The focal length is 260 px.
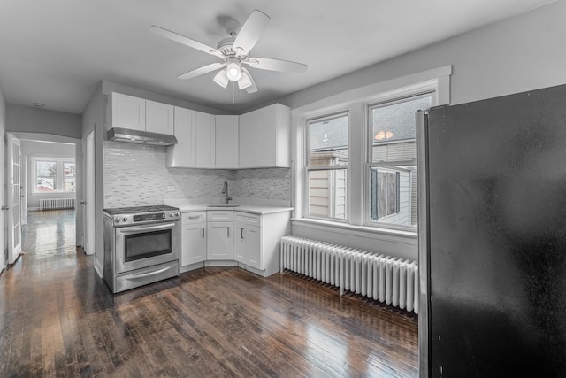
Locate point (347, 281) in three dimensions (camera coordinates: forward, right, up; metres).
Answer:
(2.93, 0.73, -1.05)

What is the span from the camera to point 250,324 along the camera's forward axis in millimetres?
2350

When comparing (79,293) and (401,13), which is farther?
(79,293)

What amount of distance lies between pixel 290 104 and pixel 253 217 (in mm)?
1770

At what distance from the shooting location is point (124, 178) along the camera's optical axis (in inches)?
141

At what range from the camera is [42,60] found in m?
2.84

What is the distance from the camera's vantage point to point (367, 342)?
6.91 ft

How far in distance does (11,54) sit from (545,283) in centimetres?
440

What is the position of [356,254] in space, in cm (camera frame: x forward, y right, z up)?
(288, 82, -73)

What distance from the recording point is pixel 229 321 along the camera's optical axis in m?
2.39

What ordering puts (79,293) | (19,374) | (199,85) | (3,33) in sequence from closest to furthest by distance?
(19,374), (3,33), (79,293), (199,85)

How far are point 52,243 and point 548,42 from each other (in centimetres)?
775

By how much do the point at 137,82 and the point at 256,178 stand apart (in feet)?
7.10

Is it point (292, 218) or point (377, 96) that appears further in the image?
point (292, 218)

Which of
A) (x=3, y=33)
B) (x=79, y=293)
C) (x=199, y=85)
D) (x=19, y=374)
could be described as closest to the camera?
(x=19, y=374)

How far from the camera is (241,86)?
2539mm

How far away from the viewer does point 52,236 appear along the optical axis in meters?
5.87

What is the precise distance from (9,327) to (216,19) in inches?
126

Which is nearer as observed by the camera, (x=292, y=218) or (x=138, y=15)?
(x=138, y=15)

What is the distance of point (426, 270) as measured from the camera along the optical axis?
3.04 feet

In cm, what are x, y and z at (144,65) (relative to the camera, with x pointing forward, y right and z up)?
(296, -158, 140)

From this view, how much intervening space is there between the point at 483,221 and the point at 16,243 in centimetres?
619

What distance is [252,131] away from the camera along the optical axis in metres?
4.02
